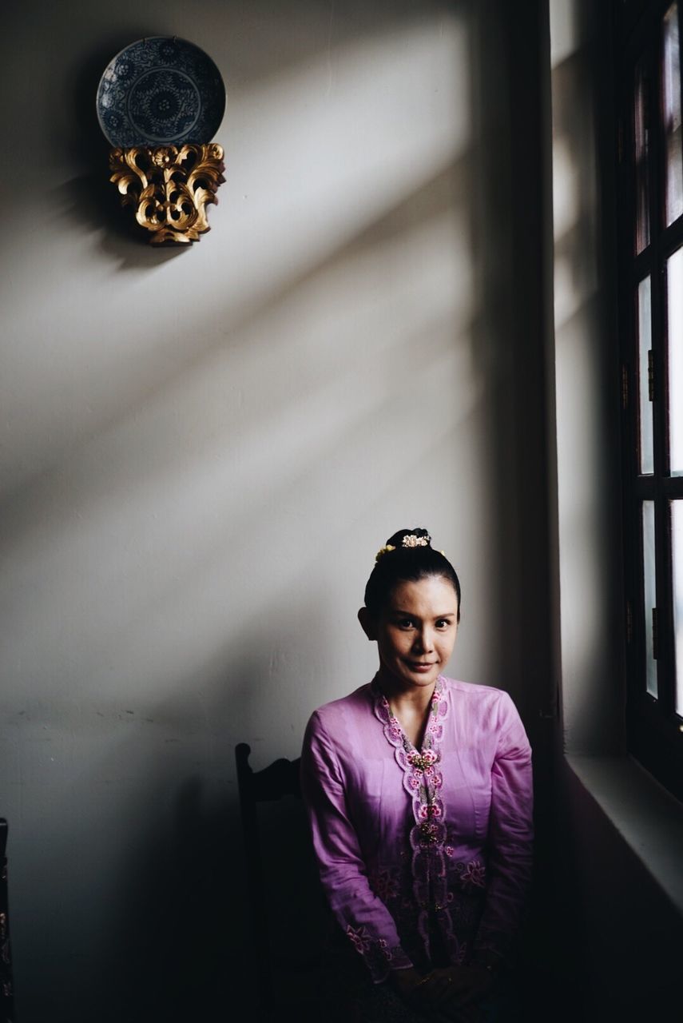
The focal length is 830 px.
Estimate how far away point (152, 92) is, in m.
1.860
